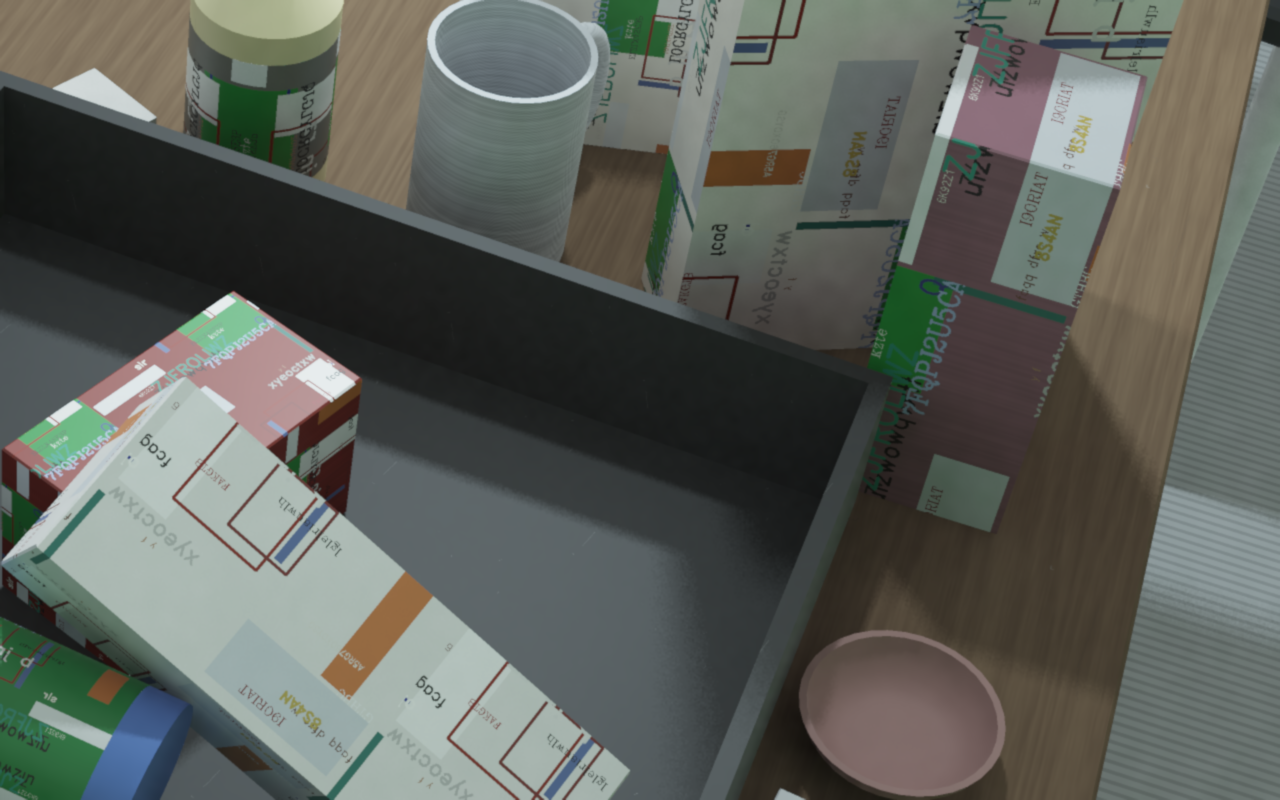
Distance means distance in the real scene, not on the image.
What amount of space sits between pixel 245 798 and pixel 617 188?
395 mm

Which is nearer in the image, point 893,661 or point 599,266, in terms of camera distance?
point 893,661

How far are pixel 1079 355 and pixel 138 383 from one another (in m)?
0.445

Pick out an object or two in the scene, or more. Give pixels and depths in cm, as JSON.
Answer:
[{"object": "bowl", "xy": [901, 715], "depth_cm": 113.1}]

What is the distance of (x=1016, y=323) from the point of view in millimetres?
1135

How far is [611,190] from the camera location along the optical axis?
1334 millimetres

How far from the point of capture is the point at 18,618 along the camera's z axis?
3.606ft

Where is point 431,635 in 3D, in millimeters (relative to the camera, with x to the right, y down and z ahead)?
(-70, 79, 957)

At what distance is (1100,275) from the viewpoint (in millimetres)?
1345

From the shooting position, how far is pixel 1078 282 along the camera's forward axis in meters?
1.113

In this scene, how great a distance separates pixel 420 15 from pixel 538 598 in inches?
14.85

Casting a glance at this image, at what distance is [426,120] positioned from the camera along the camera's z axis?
48.49 inches

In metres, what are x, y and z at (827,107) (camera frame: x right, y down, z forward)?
(0.077, -0.120, 1.173)

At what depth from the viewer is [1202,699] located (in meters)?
2.138

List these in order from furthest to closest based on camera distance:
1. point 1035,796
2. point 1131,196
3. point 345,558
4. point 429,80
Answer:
1. point 1131,196
2. point 429,80
3. point 1035,796
4. point 345,558

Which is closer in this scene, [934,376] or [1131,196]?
[934,376]

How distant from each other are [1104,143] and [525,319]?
25.5 centimetres

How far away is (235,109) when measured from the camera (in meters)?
1.241
